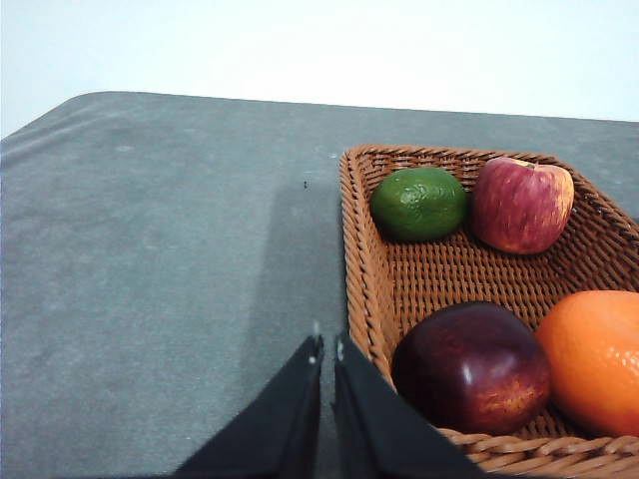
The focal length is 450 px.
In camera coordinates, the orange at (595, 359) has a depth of 20.4cm.
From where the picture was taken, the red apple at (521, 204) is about 32.3cm away.
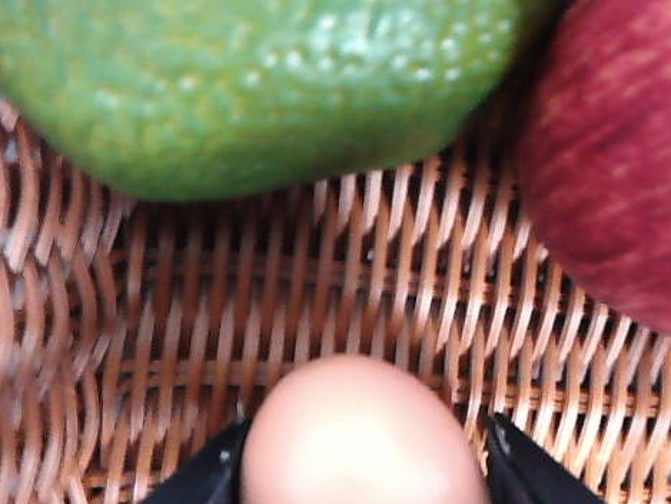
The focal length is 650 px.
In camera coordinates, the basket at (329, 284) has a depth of 13.2cm.
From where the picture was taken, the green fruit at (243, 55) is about 7.7cm away.
